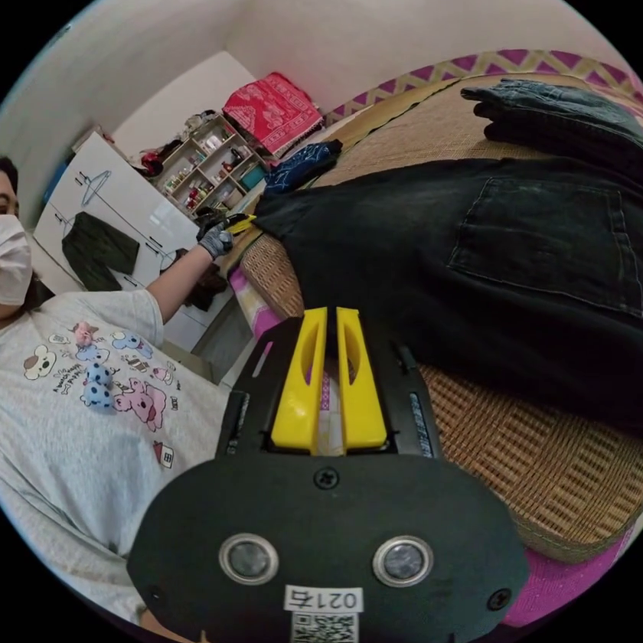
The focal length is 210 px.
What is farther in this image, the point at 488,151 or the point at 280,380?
the point at 488,151

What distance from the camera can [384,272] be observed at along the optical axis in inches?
10.51

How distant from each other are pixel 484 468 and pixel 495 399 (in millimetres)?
58

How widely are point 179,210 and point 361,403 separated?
3.036m

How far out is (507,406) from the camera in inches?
5.08

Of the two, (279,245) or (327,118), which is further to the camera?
(327,118)

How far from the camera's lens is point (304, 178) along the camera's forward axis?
2.491 feet

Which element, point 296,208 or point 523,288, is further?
point 296,208

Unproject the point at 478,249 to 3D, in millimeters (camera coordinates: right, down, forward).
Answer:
(166, -75, 183)

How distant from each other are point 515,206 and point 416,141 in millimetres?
484

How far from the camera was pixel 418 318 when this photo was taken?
204mm

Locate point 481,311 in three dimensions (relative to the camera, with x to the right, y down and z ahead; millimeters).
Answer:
(138, -7, 155)

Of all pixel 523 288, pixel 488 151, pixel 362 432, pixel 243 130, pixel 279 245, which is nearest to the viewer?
pixel 362 432

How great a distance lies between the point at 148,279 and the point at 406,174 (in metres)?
2.979

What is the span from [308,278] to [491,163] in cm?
38.6

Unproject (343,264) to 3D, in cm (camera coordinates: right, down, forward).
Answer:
(3.4, -9.0, 33.4)

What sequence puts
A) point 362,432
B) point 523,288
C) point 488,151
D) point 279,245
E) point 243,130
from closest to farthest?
point 362,432
point 523,288
point 488,151
point 279,245
point 243,130

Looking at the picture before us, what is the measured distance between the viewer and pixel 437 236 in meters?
0.232

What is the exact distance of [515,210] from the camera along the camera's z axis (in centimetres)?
16.9

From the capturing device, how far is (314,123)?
2296 millimetres

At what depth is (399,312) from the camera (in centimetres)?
22.5

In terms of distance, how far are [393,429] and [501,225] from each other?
254 millimetres

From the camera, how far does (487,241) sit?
0.586ft
